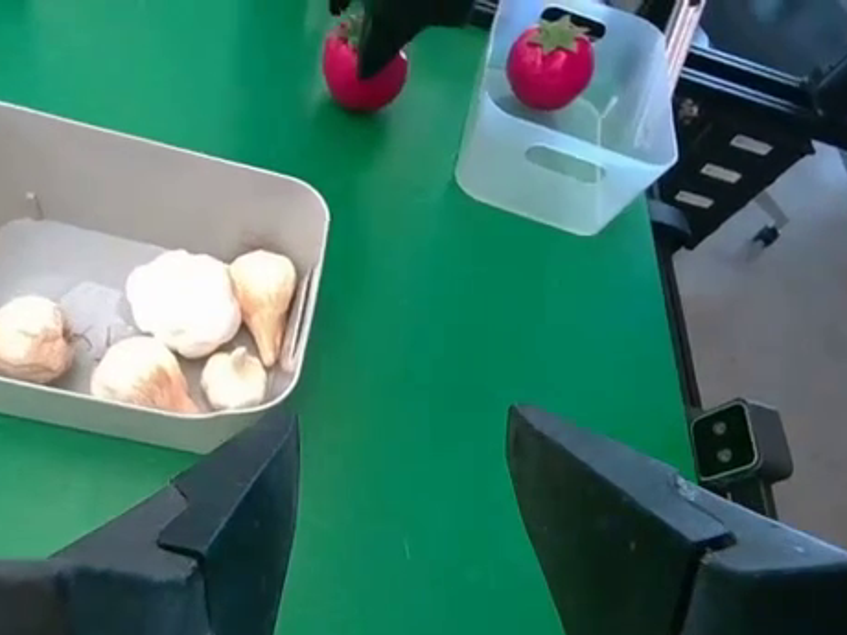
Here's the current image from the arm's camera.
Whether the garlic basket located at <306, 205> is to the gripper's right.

Nope.

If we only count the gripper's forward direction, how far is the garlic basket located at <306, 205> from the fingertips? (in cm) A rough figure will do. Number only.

23

